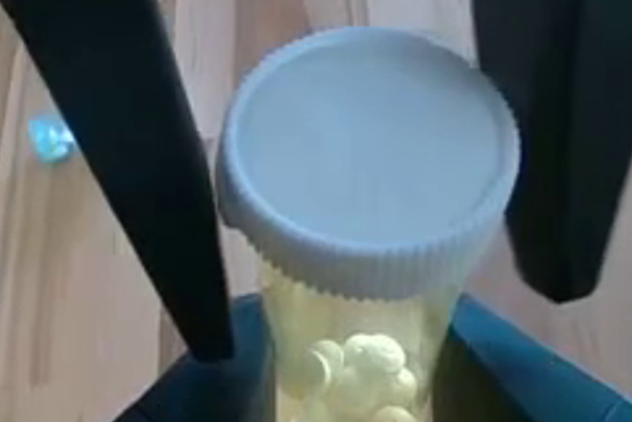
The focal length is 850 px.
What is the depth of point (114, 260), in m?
0.38
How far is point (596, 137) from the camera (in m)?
0.08
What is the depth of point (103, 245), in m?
0.38
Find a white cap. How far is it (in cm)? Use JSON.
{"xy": [368, 161], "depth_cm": 7.5}
